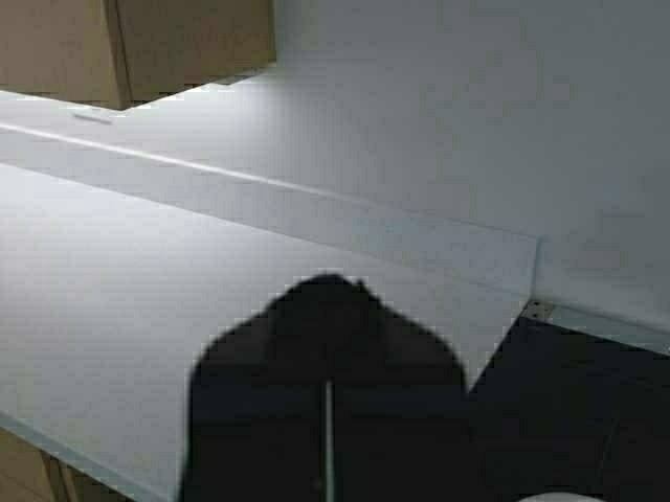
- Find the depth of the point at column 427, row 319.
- 1.051 metres
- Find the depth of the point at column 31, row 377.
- 0.954 metres
